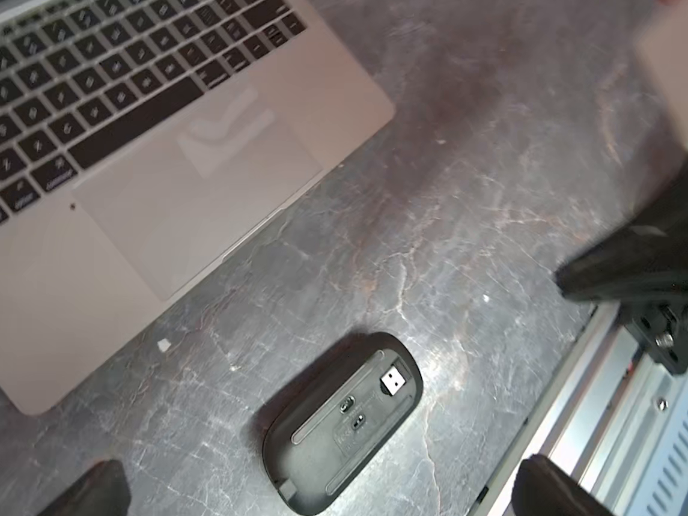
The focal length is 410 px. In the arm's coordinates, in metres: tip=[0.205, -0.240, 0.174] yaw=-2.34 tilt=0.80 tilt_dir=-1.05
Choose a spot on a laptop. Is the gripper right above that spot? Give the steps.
Laptop: at (58, 77)
Spot straight below the gripper: (247, 417)
Offset right in the picture: about -0.129 m
Offset up in the picture: about 0.194 m
Picture right, in the arm's axes = (cos(yaw), sin(yaw)) = (cos(-2.34), sin(-2.34)) = (-0.696, -0.718)
Picture up, in the arm's axes = (-sin(yaw), cos(yaw)) = (0.718, -0.696)
Move = offset right * picture right + offset up * picture up = -0.129 * (-0.696, -0.718) + 0.194 * (0.718, -0.696) = (0.229, -0.042) m
Target = tip + move = (0.205, -0.240) + (0.229, -0.042) = (0.434, -0.282) m
Distance to move = sqrt(0.229^2 + (-0.042)^2) = 0.233 m
Lined up (within 0.02 m)? 0.233 >= 0.02, so no
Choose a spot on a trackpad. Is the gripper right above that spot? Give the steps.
Trackpad: at (182, 197)
Spot straight below the gripper: (247, 417)
Offset right in the picture: about -0.048 m
Offset up in the picture: about 0.126 m
Picture right, in the arm's axes = (cos(yaw), sin(yaw)) = (cos(-2.34), sin(-2.34)) = (-0.696, -0.718)
Picture up, in the arm's axes = (-sin(yaw), cos(yaw)) = (0.718, -0.696)
Move = offset right * picture right + offset up * picture up = -0.048 * (-0.696, -0.718) + 0.126 * (0.718, -0.696) = (0.124, -0.053) m
Target = tip + move = (0.205, -0.240) + (0.124, -0.053) = (0.329, -0.293) m
Distance to move = sqrt(0.124^2 + (-0.053)^2) = 0.135 m
Lined up (within 0.02 m)? 0.135 >= 0.02, so no
